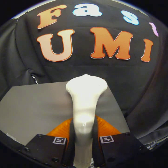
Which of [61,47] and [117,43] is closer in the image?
[117,43]

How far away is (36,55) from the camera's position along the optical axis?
2.112 feet

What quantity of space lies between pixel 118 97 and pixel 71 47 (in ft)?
2.58

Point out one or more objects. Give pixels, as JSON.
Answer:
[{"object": "black cloth booth wall", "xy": [2, 67]}, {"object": "white garment steamer", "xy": [85, 98]}]

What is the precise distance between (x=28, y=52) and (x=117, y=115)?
3.050 feet

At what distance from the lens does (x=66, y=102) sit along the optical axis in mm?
227

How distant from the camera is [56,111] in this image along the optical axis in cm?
20.0

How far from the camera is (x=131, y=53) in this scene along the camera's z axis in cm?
51.6

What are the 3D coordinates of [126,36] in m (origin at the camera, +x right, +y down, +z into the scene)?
(0.348, -0.452, 0.426)

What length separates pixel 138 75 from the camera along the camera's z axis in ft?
2.07

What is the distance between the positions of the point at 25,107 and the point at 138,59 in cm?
85.3

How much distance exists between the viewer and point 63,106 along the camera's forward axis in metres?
0.21

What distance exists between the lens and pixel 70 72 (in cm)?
73.0

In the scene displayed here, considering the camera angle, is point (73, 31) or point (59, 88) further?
point (73, 31)

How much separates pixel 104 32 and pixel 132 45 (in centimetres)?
26.5

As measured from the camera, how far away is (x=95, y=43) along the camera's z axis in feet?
1.69

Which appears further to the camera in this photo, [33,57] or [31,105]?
[33,57]

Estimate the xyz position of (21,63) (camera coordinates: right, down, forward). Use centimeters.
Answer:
(-68.4, -26.5, 59.7)
